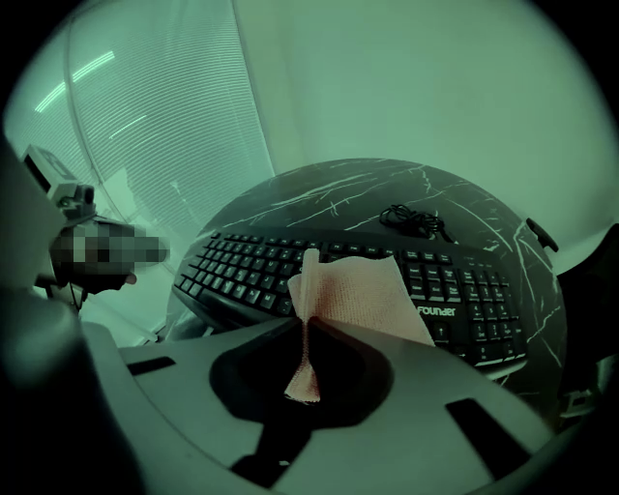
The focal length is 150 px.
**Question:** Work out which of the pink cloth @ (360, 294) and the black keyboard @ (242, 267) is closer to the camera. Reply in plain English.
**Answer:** The pink cloth, by the look of it.

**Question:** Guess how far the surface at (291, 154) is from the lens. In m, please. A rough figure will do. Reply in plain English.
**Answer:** Estimated at 1.11 meters.

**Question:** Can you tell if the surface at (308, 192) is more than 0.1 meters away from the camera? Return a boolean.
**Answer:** true

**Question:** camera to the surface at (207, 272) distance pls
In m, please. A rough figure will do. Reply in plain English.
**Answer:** Looks like 0.18 meters.

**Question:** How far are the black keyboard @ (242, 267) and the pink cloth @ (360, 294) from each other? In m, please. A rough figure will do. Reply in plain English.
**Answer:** Close to 0.14 meters.

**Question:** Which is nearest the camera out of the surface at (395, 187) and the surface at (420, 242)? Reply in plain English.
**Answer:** Closer: the surface at (420, 242)

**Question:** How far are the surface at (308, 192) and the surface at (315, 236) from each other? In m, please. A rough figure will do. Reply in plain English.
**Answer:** The distance is about 0.20 meters.

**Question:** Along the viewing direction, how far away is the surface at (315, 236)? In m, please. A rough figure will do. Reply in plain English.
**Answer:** 0.19 meters.

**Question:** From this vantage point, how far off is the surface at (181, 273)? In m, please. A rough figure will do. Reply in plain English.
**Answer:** About 0.19 meters from the camera.

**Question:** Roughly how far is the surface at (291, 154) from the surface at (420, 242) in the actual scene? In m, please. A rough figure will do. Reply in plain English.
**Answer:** roughly 1.27 meters

